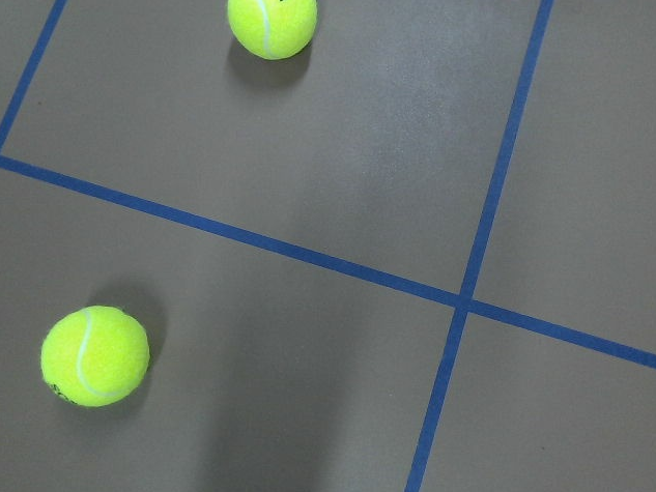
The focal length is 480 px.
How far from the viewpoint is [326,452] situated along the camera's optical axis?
1.160 ft

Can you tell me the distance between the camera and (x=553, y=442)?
348 mm

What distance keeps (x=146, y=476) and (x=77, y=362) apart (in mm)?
114

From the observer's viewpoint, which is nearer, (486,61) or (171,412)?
(171,412)

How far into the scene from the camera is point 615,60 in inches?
15.31

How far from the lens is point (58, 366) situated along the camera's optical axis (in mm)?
305

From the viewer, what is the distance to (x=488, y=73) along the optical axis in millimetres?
392

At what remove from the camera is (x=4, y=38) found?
413mm

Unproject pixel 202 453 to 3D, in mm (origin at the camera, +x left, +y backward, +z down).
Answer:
(94, -357, 155)

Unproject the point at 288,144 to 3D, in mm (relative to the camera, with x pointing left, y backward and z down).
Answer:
(32, -390, -83)

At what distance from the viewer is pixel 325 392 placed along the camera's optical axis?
36.0 centimetres

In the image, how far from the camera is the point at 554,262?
0.367 meters

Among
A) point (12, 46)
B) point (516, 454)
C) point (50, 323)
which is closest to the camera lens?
point (516, 454)

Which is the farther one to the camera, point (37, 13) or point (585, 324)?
point (37, 13)

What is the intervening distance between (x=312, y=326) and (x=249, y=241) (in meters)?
0.083

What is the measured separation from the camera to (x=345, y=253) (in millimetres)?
375

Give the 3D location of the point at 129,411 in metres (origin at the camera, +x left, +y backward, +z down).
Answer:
(0.151, -0.364, 0.126)

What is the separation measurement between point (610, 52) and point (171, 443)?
0.467 metres

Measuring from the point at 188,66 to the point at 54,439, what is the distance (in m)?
0.315

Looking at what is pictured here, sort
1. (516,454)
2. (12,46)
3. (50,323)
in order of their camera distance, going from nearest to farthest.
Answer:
(516,454) < (50,323) < (12,46)

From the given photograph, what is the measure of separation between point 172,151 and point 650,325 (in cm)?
39.6

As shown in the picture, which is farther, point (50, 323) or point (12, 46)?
point (12, 46)

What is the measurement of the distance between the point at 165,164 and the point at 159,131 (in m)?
0.029
